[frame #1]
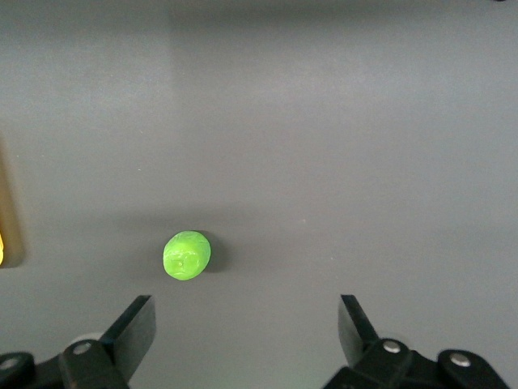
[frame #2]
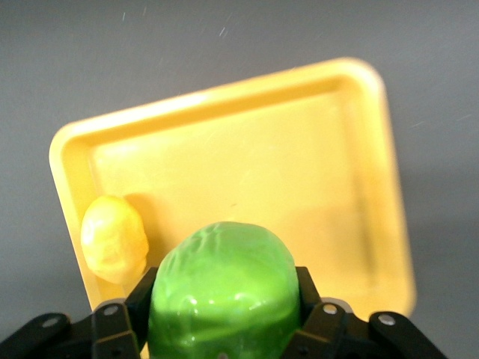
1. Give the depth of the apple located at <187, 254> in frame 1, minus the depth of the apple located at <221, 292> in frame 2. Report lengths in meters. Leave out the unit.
0.372
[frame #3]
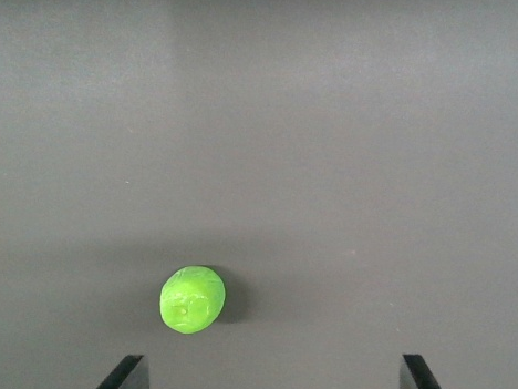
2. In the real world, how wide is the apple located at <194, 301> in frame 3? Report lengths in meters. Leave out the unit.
0.084
